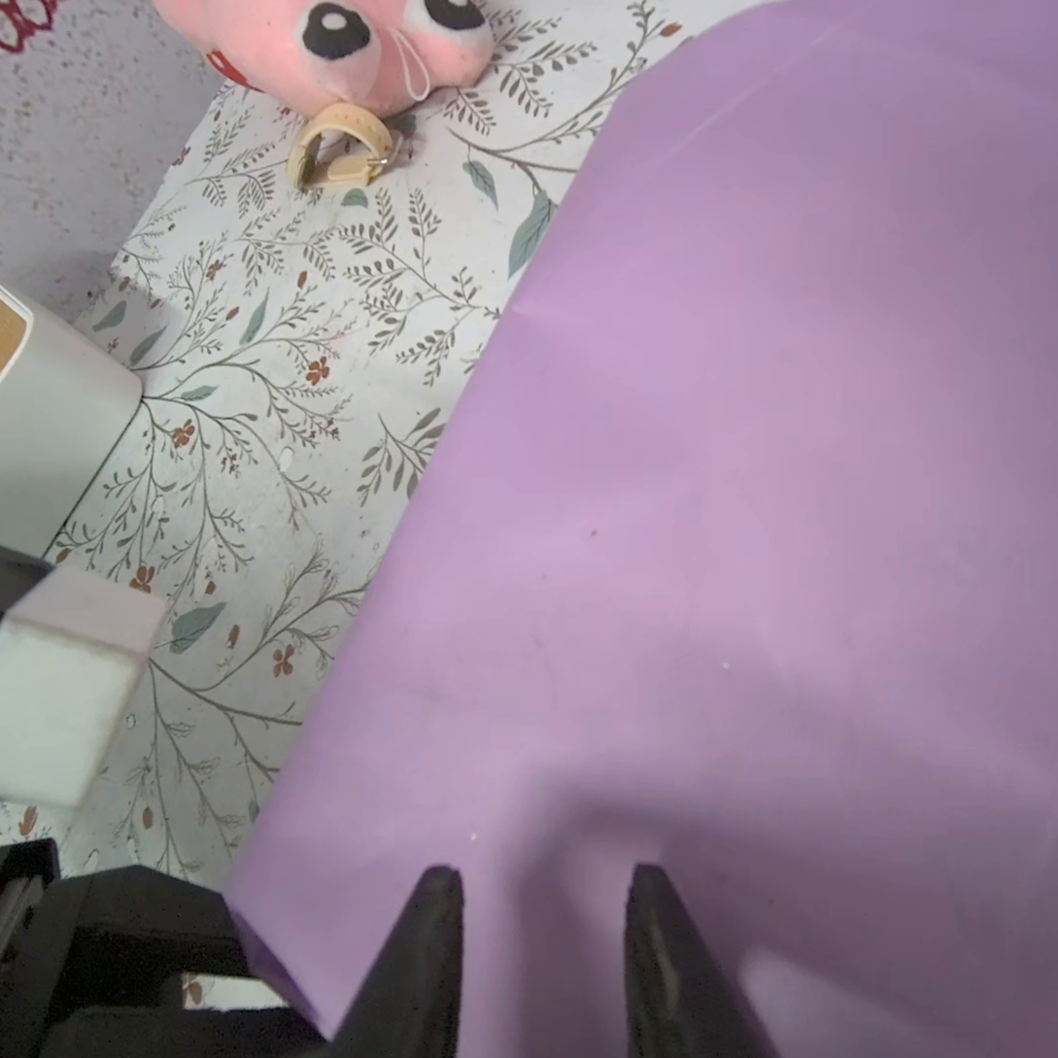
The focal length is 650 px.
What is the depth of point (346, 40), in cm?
27.5
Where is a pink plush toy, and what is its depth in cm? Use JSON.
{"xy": [365, 35], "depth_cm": 27.9}
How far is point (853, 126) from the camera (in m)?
0.110
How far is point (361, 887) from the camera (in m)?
0.116
